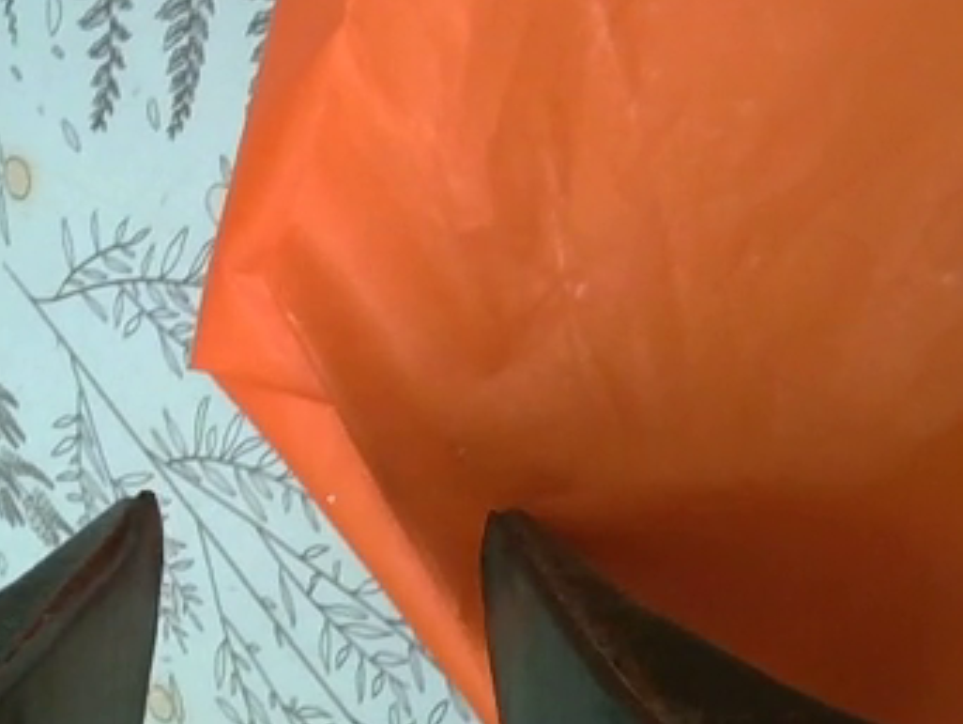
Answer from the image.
How far do the fingertips need to slide left or right to match up with the paper seen at (x=750, y=139), in millimetres?
right: 47

What advance is still needed to bring the fingertips level with the paper seen at (x=750, y=139), in millimetres? Digits only.
17

